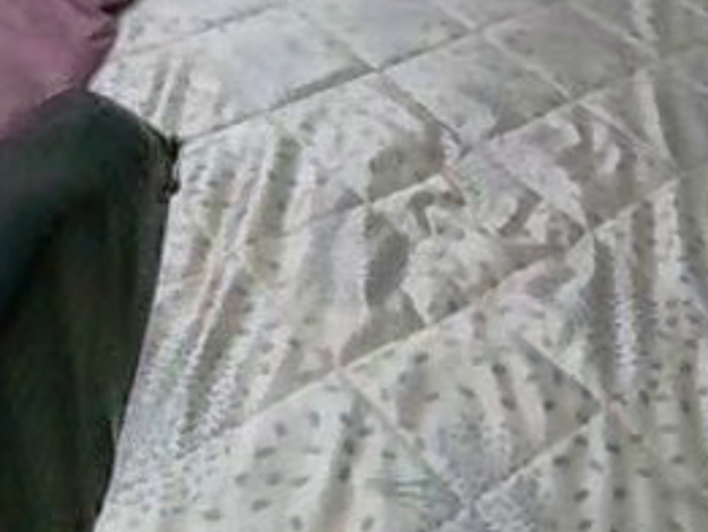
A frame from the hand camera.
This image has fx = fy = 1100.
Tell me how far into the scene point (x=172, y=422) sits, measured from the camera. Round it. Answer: 21 inches
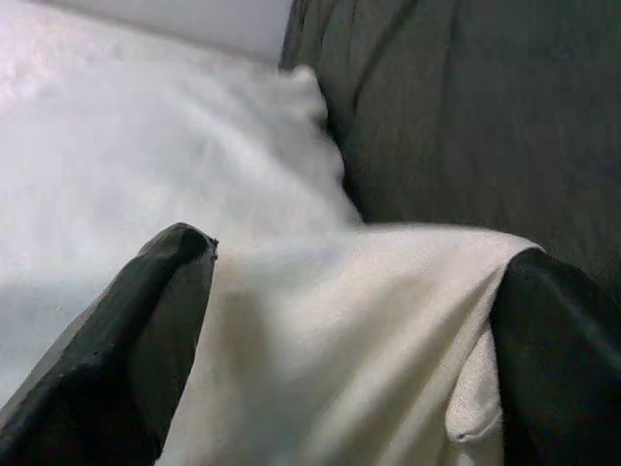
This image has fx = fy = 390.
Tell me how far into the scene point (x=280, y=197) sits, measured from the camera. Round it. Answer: 8 inches
